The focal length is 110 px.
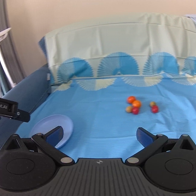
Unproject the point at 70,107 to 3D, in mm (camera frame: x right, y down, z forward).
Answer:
(-132, 47, 536)

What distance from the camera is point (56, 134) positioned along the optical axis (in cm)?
11.0

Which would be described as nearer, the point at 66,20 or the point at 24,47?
the point at 66,20

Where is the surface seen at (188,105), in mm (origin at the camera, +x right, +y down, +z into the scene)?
(381, 29, 362)

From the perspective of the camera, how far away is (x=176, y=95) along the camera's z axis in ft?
1.447

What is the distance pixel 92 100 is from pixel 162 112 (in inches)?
12.94

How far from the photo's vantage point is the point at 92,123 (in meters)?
0.429

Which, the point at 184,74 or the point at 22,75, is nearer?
the point at 184,74

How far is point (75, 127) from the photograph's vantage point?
0.424 metres

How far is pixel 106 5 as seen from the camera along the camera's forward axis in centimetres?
56.3

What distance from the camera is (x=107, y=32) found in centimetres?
59.6

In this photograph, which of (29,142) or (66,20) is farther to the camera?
(66,20)

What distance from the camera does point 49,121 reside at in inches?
18.06

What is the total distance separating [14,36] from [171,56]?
1352 mm

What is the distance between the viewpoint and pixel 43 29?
0.733 metres

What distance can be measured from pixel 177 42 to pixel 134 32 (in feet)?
0.958

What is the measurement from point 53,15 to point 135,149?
3.243ft
